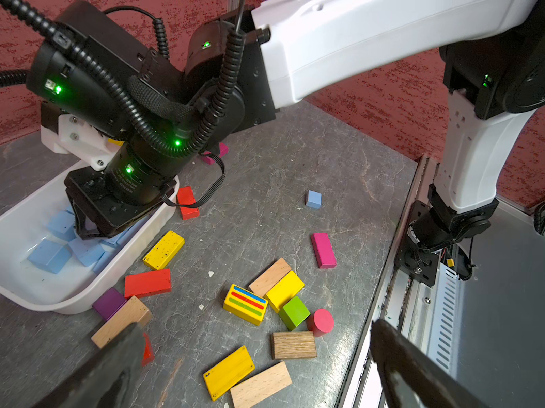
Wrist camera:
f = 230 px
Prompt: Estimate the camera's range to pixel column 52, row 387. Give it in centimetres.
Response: 24.5 cm.

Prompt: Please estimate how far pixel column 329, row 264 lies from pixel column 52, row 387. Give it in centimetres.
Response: 39.5 cm.

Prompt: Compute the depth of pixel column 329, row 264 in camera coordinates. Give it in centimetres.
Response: 40.6 cm.

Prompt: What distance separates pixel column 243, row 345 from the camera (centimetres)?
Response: 31.6 cm.

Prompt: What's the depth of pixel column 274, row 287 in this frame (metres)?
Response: 0.358 m.

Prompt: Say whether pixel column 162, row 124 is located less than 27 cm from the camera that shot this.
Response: Yes.

